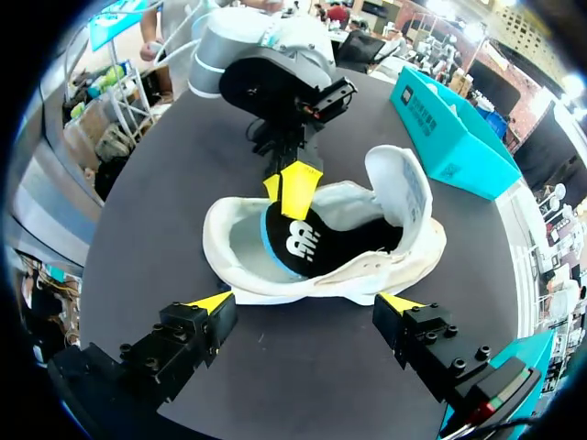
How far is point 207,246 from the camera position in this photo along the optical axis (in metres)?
0.127

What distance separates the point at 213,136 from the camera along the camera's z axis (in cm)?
31.0

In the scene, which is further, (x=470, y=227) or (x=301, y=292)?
(x=470, y=227)

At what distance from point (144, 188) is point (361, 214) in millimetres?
343

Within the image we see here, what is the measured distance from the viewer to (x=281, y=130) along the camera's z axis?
0.557ft

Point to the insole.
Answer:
(307,242)

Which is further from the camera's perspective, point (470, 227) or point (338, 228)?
point (470, 227)

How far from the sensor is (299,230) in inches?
5.86

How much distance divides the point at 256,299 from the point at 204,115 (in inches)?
15.84

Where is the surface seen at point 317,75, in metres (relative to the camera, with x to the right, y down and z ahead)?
(0.012, -0.157, 0.157)

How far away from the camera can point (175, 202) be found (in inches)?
9.51

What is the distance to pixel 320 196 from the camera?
6.49 inches

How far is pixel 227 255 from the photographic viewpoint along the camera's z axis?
0.410 feet

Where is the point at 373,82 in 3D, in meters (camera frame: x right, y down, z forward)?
(0.256, -0.541, 0.553)

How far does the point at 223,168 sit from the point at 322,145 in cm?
17.7

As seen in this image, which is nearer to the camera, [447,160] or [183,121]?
[447,160]

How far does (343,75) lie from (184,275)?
0.753m

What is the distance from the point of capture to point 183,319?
0.060 metres
